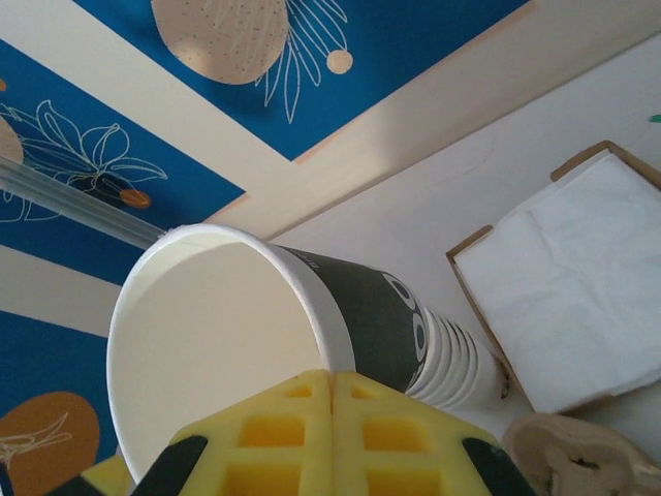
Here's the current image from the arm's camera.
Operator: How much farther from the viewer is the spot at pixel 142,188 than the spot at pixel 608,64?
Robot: around 10.8 in
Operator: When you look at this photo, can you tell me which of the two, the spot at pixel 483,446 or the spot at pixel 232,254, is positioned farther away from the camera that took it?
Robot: the spot at pixel 232,254
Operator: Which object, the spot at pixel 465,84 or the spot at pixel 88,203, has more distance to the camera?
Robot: the spot at pixel 88,203
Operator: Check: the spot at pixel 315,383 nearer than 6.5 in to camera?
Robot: yep
